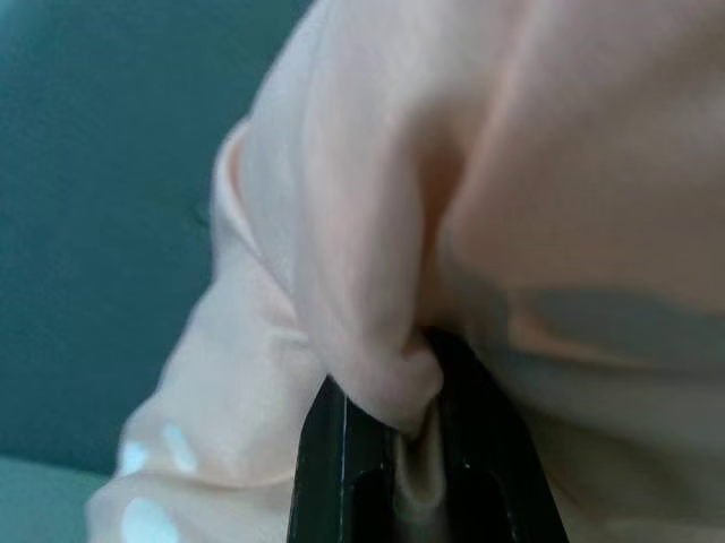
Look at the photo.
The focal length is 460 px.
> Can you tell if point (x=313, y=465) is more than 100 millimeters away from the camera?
no
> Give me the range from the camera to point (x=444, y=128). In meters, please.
approximately 0.058 meters
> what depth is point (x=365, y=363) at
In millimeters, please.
approximately 63 millimeters
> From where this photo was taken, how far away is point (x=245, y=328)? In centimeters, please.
approximately 10.9 centimeters
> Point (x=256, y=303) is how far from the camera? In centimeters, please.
approximately 10.9 centimeters
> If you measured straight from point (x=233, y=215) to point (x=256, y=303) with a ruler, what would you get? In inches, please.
approximately 1.0 inches
